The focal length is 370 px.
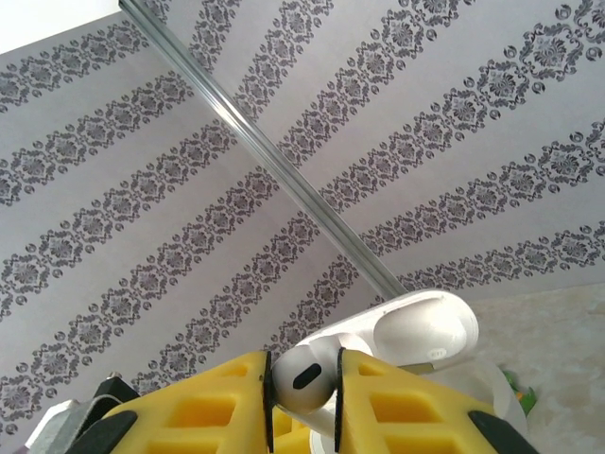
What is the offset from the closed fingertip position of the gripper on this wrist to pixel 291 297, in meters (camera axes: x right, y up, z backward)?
(-0.024, -0.102, -0.680)

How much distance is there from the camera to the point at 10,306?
557 mm

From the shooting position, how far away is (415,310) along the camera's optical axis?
108 mm

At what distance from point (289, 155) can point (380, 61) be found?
0.312 meters

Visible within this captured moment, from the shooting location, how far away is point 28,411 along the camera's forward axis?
0.535 m

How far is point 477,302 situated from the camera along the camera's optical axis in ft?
2.439

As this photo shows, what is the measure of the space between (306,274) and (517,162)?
451 millimetres

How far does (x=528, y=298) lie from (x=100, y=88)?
879 mm

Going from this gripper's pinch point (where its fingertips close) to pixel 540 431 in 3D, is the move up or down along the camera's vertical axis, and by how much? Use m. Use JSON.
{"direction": "down", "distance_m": 0.211}

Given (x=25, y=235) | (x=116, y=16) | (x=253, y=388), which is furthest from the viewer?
(x=116, y=16)

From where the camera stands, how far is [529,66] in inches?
17.28

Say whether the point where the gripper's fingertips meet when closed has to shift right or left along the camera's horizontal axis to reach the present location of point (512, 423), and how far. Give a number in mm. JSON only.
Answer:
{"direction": "right", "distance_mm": 53}

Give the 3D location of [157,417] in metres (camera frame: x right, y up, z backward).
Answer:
(-0.024, -0.031, -0.062)

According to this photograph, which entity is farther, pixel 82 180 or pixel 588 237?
pixel 82 180

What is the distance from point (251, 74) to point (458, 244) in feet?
1.670

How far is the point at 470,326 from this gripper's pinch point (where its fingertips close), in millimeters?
48

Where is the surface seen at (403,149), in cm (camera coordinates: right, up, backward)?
(16.9, 13.7, -62.6)

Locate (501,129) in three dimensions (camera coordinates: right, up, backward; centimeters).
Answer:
(27.2, 14.0, -50.6)

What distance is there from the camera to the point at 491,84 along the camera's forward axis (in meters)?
0.478

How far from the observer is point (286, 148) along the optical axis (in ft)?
2.629

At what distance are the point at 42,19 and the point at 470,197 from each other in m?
0.826

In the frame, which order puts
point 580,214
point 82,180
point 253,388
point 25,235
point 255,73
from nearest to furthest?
point 253,388 < point 580,214 < point 25,235 < point 82,180 < point 255,73

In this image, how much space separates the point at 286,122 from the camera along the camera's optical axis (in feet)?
2.460

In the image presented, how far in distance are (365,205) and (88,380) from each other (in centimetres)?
58.0

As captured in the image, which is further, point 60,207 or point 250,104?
point 250,104

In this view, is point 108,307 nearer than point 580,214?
No

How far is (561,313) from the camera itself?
56.6 cm
